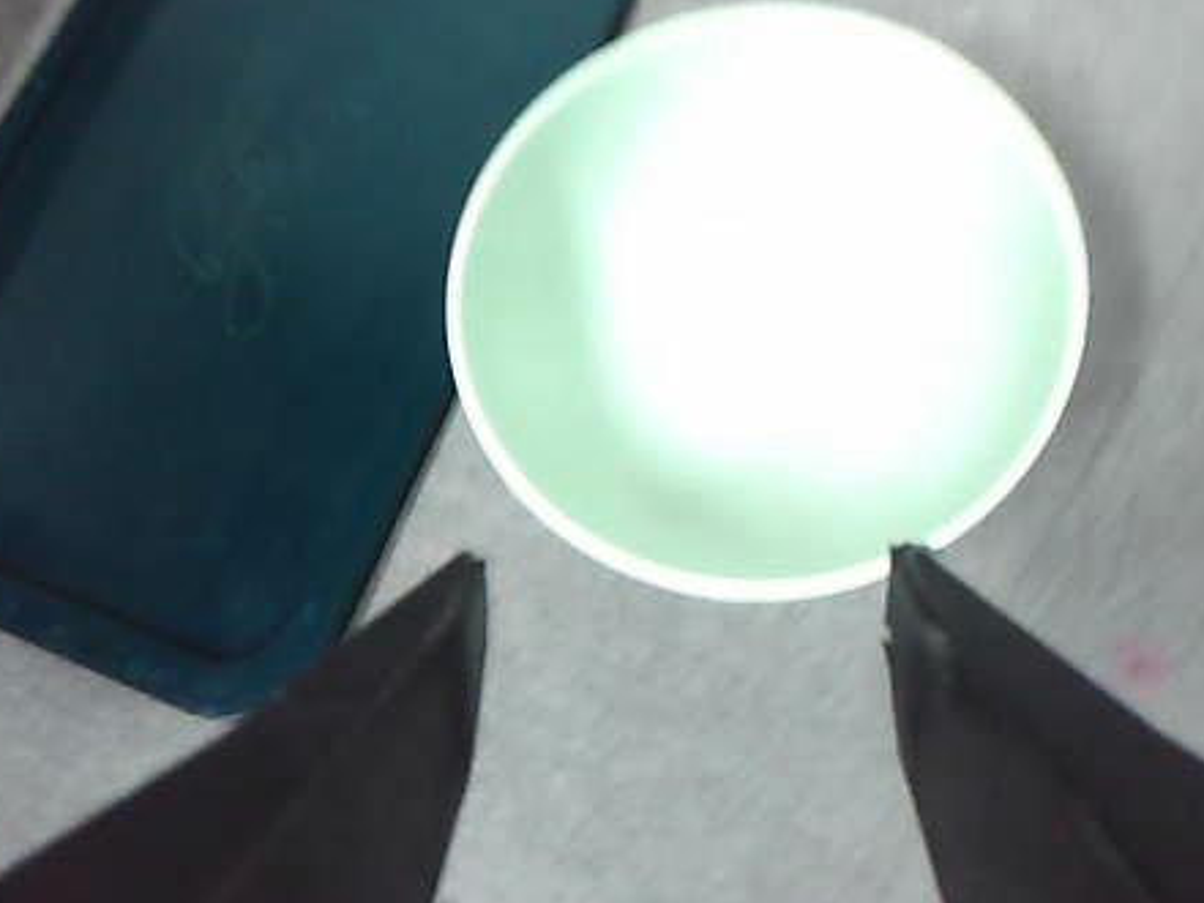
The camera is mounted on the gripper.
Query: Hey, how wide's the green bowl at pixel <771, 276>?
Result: That'd be about 5.4in.
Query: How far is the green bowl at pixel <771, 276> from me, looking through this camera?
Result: The camera is 12.7in from the green bowl at pixel <771, 276>.
